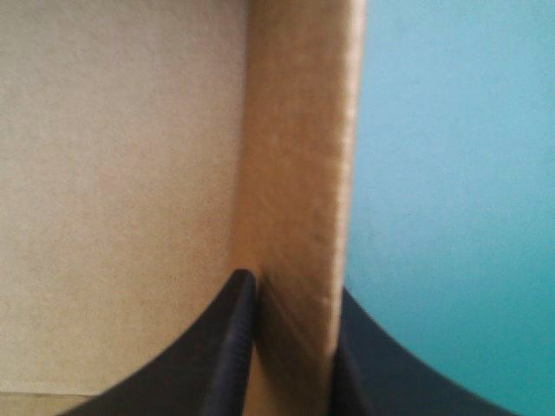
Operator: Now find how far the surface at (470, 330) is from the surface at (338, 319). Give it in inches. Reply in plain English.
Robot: Measured in 3D, the distance from the surface at (338, 319) to the surface at (470, 330) is 6.1 in.
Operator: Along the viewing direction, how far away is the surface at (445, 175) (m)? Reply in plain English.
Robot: The estimated depth of the surface at (445, 175) from the camera is 0.202 m.
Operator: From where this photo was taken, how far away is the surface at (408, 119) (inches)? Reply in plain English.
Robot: The estimated depth of the surface at (408, 119) from the camera is 7.8 in.
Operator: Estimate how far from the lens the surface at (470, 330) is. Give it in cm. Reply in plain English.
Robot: The surface at (470, 330) lies at roughly 21.0 cm from the camera.
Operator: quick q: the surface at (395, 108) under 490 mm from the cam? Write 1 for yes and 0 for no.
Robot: 1
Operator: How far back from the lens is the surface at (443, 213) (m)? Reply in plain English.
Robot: The camera sees the surface at (443, 213) at a depth of 0.203 m.
